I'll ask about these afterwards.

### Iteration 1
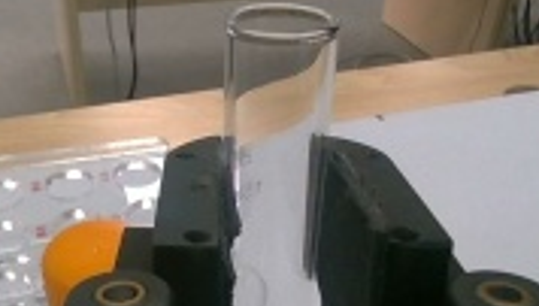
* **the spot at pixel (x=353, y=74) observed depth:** 0.520 metres
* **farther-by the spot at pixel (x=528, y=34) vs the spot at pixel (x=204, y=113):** 1.389 metres
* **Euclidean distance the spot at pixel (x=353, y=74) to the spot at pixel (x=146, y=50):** 1.661 metres
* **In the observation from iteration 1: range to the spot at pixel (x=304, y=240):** 0.093 metres
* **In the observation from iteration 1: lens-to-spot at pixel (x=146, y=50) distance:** 2.095 metres

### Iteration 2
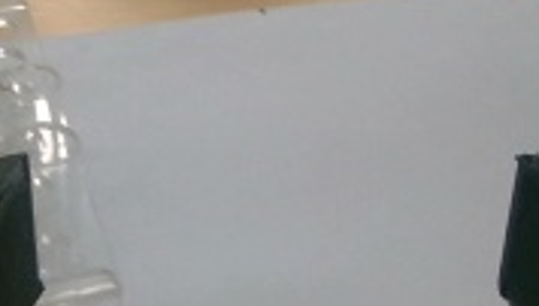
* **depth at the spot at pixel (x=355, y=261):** 0.269 metres
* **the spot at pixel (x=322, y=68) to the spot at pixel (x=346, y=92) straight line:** 0.027 metres
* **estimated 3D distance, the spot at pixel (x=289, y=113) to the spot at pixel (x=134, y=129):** 0.081 metres
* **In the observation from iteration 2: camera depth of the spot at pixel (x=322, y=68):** 0.391 metres
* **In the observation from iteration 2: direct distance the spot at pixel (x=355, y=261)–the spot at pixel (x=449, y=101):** 0.148 metres
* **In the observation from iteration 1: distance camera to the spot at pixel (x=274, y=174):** 0.091 metres
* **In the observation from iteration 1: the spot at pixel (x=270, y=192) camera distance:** 0.091 metres
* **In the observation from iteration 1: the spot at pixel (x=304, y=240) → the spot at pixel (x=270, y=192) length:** 0.009 metres
